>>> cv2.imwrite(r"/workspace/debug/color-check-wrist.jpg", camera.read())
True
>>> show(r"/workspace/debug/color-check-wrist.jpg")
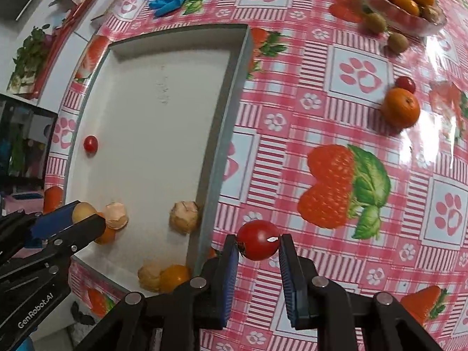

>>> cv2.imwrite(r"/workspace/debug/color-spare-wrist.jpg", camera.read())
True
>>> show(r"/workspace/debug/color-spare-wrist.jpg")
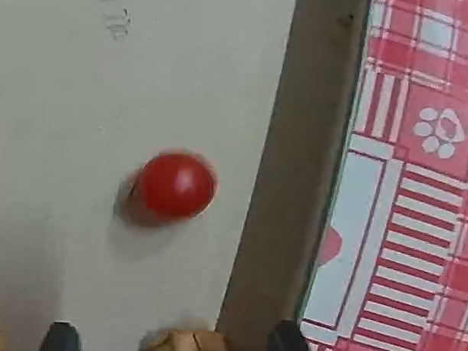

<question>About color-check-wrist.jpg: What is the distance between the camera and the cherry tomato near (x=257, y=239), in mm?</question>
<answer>It's 111 millimeters away.</answer>
